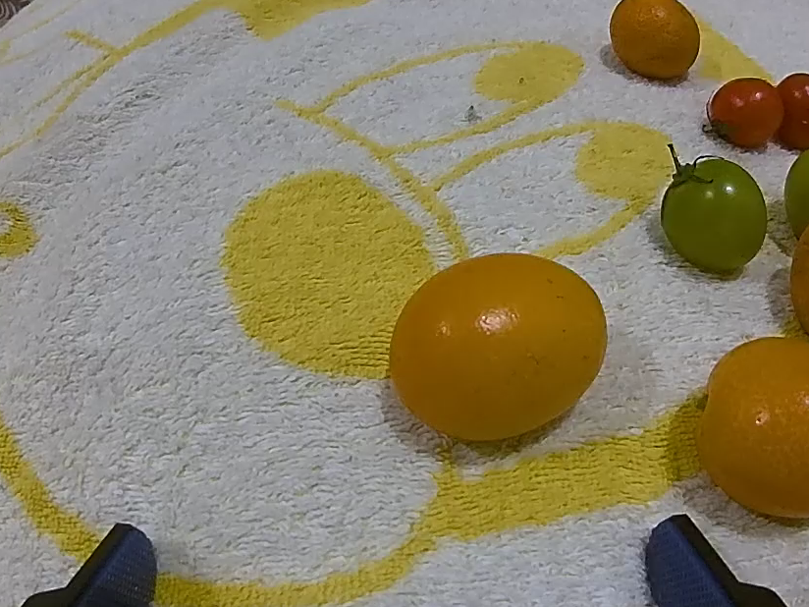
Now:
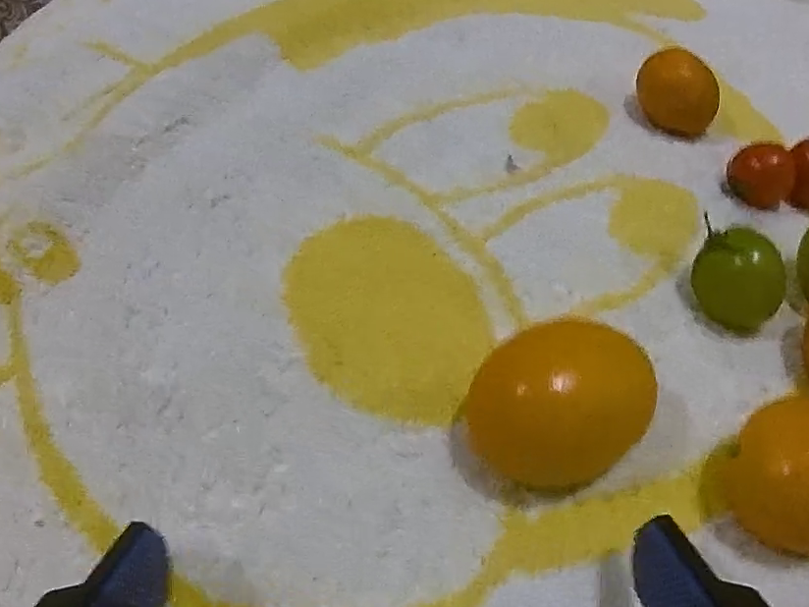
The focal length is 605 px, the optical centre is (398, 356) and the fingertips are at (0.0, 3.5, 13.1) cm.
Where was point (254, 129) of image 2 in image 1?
[212, 98]
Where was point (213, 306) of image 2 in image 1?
[153, 270]
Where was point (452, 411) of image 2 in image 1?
[387, 363]
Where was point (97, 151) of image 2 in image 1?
[61, 132]
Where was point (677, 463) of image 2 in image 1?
[642, 417]
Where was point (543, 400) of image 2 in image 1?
[471, 341]
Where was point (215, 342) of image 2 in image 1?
[152, 305]
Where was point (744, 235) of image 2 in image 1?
[716, 165]
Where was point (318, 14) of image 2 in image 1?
out of view
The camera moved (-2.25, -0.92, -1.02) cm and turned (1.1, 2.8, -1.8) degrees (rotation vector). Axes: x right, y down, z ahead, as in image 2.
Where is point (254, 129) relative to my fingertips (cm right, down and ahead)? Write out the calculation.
In image 1: (212, 98)
Lens distortion: too large to triangulate
Depth by eye ~ 21.7 cm
Right of the camera ~ -5.6 cm
Down from the camera ~ -8.7 cm
From the fingertips = (right, down, depth) - fingertips = (-5.6, -8.7, 21.7) - (0.0, 3.5, 13.1) = (-5.6, -12.2, 8.6) cm
Between the fingers? no
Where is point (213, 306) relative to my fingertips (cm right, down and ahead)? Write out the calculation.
In image 1: (153, 270)
Lens distortion: too large to triangulate
Depth by eye ~ 16.5 cm
Right of the camera ~ -5.2 cm
Down from the camera ~ -1.4 cm
From the fingertips = (right, down, depth) - fingertips = (-5.2, -1.4, 16.5) - (0.0, 3.5, 13.1) = (-5.2, -4.9, 3.4) cm
Between the fingers? no
